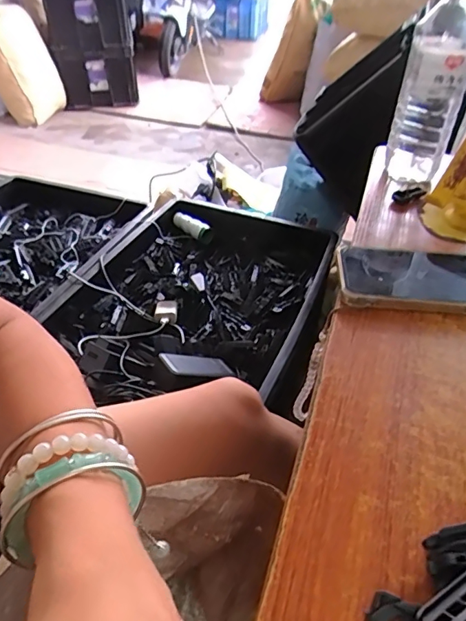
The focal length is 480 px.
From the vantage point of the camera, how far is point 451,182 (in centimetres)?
49.8

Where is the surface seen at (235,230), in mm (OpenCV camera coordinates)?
(5, -188, 1127)

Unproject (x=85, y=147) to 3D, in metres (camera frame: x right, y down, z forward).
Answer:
(-0.699, -0.773, 2.289)

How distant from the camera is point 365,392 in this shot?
33.2 cm

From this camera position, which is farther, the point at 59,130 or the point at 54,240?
the point at 59,130

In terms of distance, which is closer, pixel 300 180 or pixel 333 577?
pixel 333 577

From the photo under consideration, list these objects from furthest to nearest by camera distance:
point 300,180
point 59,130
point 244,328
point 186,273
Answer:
point 59,130 → point 300,180 → point 186,273 → point 244,328

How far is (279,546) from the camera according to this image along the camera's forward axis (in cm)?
24.8

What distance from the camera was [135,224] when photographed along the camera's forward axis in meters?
1.087

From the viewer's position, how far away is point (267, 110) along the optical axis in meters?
2.660

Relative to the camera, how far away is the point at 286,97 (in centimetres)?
268.5

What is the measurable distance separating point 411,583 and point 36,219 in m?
1.137

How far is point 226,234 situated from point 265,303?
0.264 meters

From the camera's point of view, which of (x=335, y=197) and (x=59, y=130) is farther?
(x=59, y=130)

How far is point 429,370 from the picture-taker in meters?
0.351

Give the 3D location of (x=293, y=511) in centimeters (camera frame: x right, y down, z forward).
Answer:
(3.3, 11.1, 26.3)

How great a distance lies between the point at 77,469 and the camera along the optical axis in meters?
0.190

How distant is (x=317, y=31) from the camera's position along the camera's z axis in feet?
8.082

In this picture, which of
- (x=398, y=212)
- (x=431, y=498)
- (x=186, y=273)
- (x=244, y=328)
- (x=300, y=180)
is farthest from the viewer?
(x=300, y=180)

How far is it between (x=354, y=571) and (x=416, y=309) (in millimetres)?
227

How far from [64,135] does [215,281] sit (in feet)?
5.903

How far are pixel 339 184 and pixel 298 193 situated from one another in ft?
0.516

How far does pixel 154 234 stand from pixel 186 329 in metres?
0.309
